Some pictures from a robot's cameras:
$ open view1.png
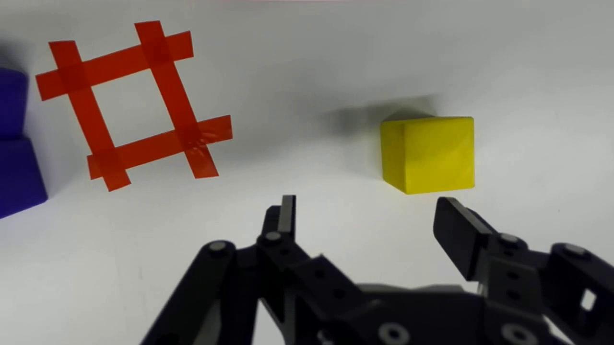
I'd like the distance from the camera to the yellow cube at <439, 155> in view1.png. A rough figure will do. 9 inches
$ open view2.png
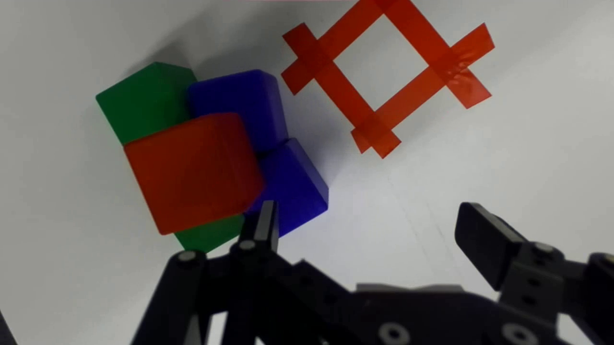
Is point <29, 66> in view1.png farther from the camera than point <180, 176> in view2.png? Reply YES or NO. YES
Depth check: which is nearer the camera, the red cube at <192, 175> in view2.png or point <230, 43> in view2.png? the red cube at <192, 175> in view2.png
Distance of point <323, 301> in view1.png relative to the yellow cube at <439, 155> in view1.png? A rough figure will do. 7 inches
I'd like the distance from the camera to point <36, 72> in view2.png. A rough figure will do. 10 inches
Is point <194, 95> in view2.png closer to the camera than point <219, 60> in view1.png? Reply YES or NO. YES
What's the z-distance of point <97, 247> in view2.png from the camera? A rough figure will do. 11 inches
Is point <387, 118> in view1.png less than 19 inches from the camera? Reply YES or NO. YES
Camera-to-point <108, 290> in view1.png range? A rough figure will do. 11 inches
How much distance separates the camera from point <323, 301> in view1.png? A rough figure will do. 3 inches
